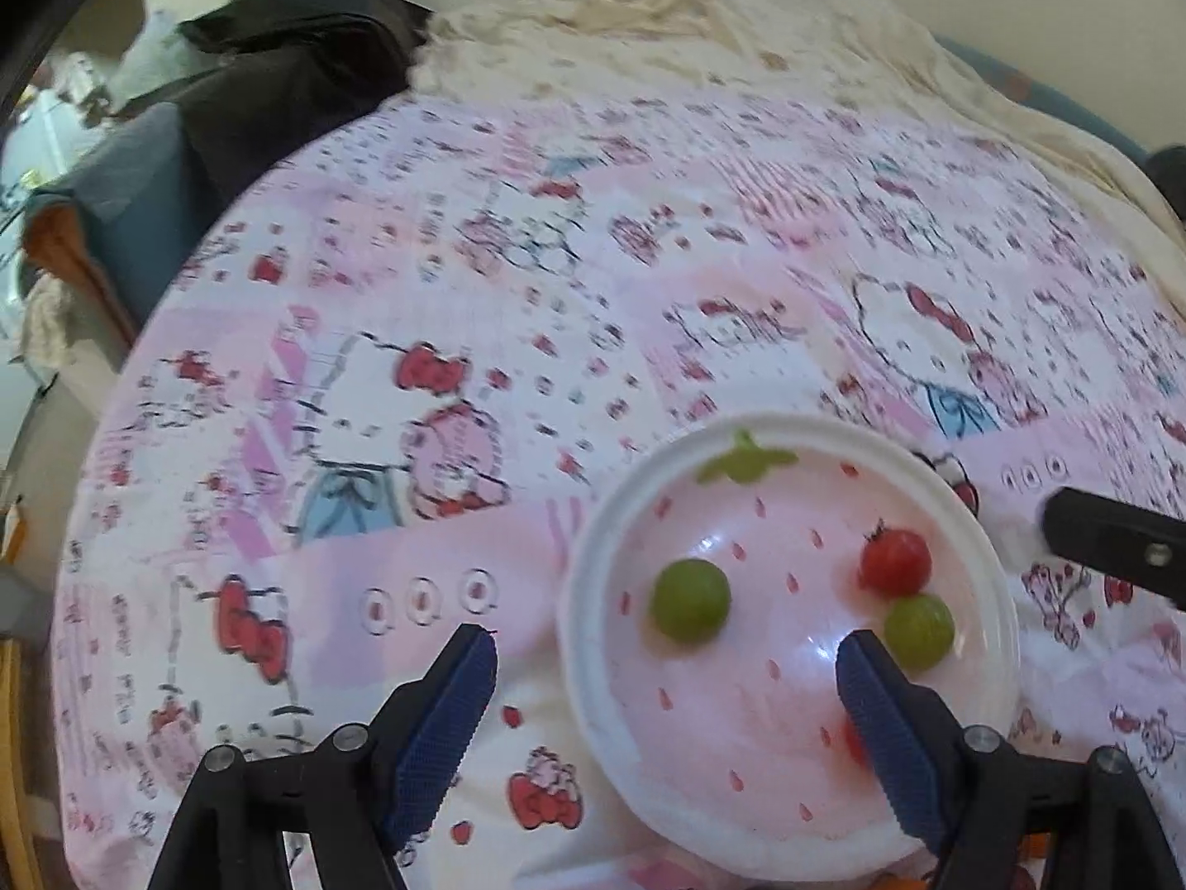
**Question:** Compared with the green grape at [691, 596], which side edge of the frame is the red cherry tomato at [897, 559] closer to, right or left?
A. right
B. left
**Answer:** A. right

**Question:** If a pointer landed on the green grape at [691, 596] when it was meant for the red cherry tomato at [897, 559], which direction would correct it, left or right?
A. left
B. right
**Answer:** B. right

